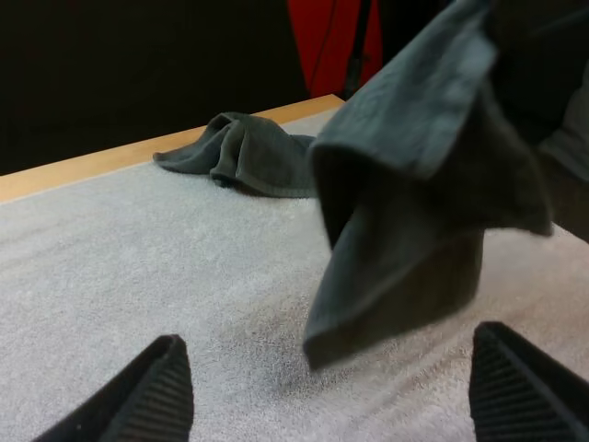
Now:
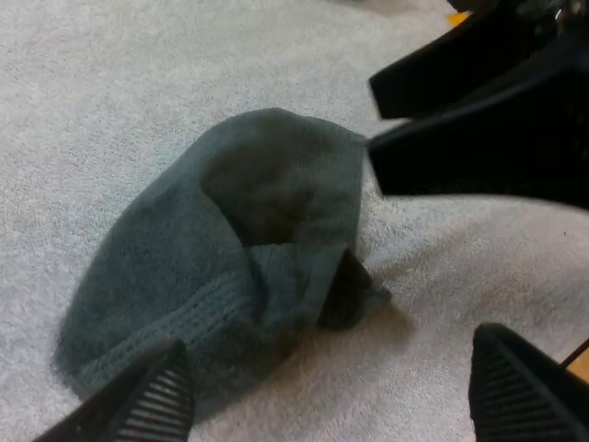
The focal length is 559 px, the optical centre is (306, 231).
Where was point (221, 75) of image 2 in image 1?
[273, 282]
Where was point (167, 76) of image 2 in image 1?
[227, 294]
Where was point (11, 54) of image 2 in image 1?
[93, 304]
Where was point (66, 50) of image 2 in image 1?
[139, 290]
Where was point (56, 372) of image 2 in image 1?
out of view
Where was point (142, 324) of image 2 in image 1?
out of view
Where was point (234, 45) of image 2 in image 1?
[280, 253]
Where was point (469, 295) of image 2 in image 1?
out of view
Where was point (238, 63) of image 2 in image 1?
[287, 268]
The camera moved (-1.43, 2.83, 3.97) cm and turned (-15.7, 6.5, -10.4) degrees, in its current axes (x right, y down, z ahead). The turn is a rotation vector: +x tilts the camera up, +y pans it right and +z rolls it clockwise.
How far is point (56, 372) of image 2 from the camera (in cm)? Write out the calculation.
Match in image 1: out of view, so can't triangulate
Depth by eye ≈ 33.4 cm
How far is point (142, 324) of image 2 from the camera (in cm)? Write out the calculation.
Match in image 1: out of view, so can't triangulate
Depth by eye ≈ 34.0 cm
